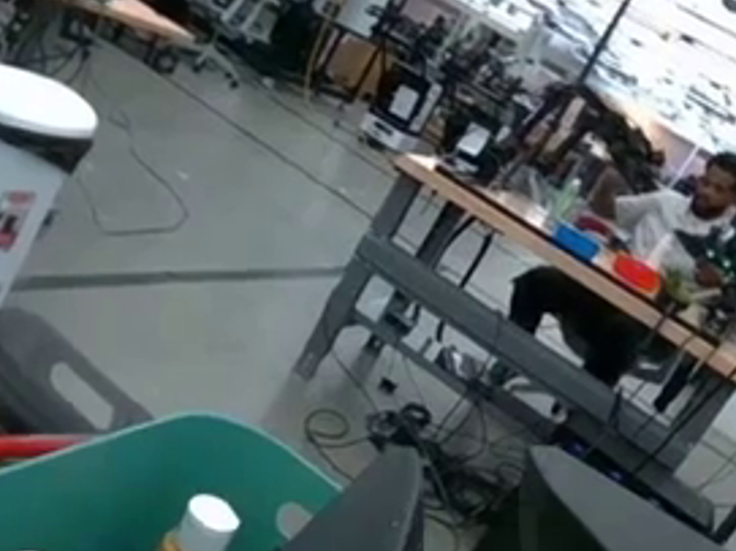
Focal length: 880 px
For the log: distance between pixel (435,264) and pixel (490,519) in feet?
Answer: 3.0
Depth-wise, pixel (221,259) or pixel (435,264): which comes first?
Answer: pixel (435,264)
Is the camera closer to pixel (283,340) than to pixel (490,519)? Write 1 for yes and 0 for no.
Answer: 0
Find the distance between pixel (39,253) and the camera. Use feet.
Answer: 9.3
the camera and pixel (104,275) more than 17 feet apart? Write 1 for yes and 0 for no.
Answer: 0
